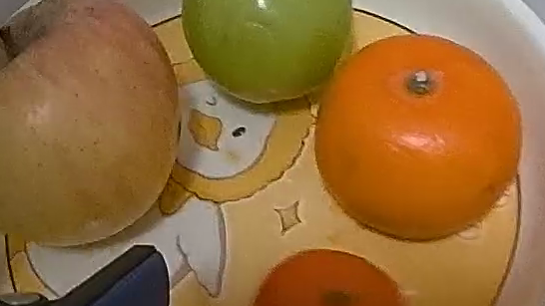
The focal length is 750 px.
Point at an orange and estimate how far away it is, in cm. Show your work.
Location: (417, 127)
Endpoints: (315, 137), (520, 137)
Size in pixels = 520 − 315 = 205 px
True size ≈ 5.5 cm
Depth = focal length × true size / size in pixels = 750 × 5.5 / 205 = 20.1 cm
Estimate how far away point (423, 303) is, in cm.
19.9
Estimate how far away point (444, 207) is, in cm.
19.2
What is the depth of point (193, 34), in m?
0.225
